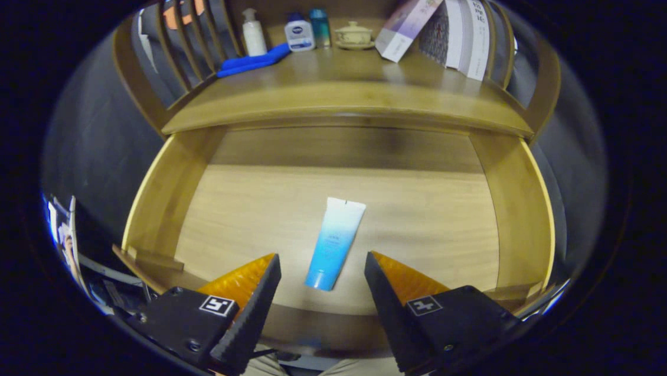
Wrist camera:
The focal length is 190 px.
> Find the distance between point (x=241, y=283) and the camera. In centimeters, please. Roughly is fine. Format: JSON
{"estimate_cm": 9}
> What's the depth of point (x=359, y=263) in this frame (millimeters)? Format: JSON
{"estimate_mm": 193}
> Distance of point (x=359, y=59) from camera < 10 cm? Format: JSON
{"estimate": false}
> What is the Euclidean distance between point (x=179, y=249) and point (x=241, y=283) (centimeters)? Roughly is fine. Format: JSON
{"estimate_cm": 22}
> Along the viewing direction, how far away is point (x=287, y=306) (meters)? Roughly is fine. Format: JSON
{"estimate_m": 0.17}
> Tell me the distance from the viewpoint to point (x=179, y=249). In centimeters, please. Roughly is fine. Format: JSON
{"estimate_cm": 21}
